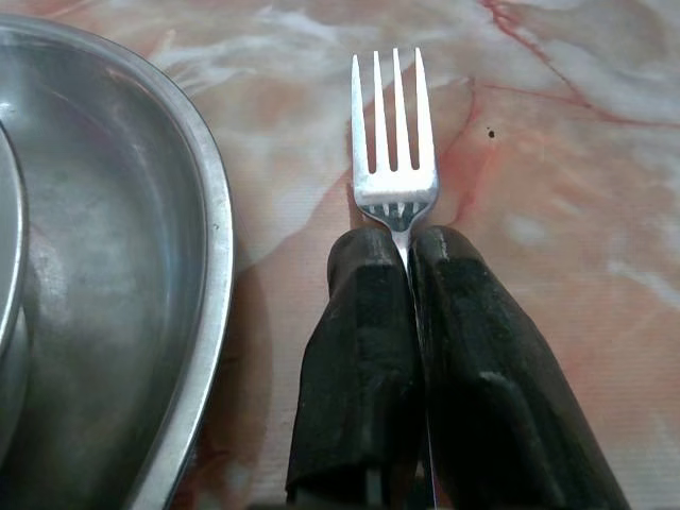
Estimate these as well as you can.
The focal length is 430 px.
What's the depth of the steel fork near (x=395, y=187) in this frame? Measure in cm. 13.0
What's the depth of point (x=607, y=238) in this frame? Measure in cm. 12.6
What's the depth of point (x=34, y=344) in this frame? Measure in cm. 10.5
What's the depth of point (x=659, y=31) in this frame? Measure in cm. 19.1
